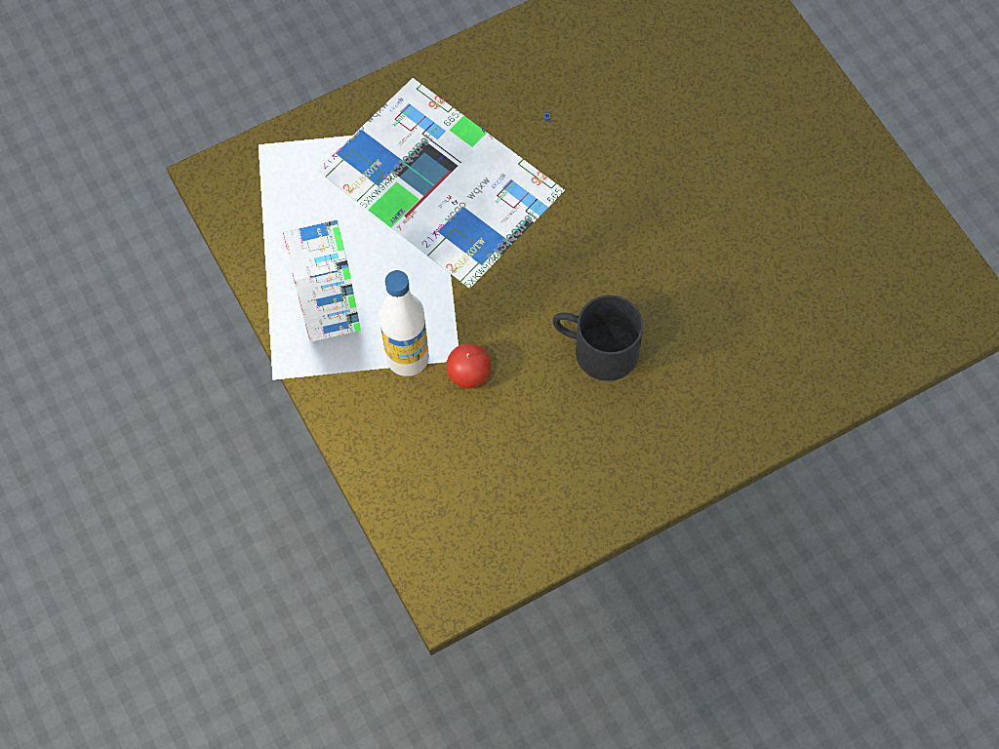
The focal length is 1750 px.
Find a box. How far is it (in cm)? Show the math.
Pixel: (322, 280)
Endpoints: (296, 287), (349, 274)
Size in the image = sqrt((349 - 296)^2 + (287 - 274)^2) = 55 px
Physical size ≈ 7.1 cm
Depth = focal length * physical size / size in the image = 1750 * 7.1 / 55 = 225.9 cm
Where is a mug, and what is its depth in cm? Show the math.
Pixel: (605, 336)
Endpoints: (587, 304), (630, 371)
Size in the image = sqrt((630 - 587)^2 + (371 - 304)^2) = 80 px
Physical size ≈ 10.9 cm
Depth = focal length * physical size / size in the image = 1750 * 10.9 / 80 = 238.4 cm
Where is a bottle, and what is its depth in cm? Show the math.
Pixel: (403, 327)
Endpoints: (381, 325), (424, 320)
Size in the image = sqrt((424 - 381)^2 + (325 - 320)^2) = 43 px
Physical size ≈ 5.7 cm
Depth = focal length * physical size / size in the image = 1750 * 5.7 / 43 = 232.0 cm
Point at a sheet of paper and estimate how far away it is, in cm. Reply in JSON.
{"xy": [441, 181], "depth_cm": 254.3}
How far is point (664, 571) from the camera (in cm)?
304.8
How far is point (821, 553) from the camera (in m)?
3.058
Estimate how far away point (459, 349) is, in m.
2.377
